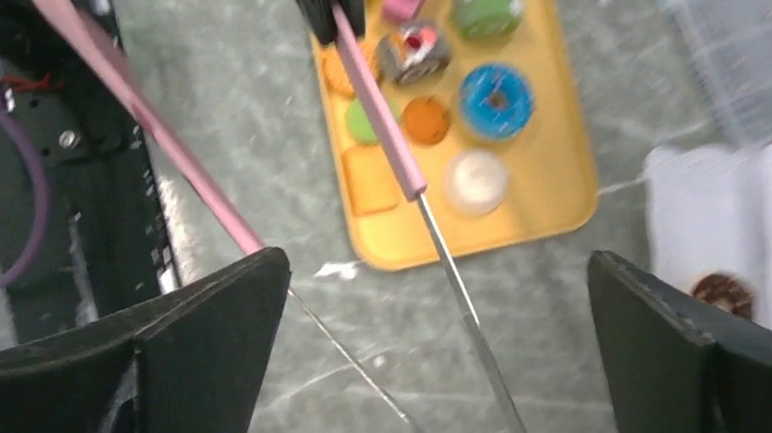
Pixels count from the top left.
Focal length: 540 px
Q1. Tell me how far into the scene the yellow tray sits, measured from the camera. Reply in plain English.
A1. It's 48.5cm away.

Q2. What's the distance from my viewpoint to the blue donut? Reply in plain English.
A2. Roughly 46.4cm from the viewpoint.

Q3. Would the blue donut make it through a 10cm-wide passage? (yes/no)
A3. yes

Q4. Next, the distance between the blue donut at pixel (x=497, y=104) and the yellow tray at pixel (x=547, y=207). Reply in plain English.
A4. Around 10.4cm.

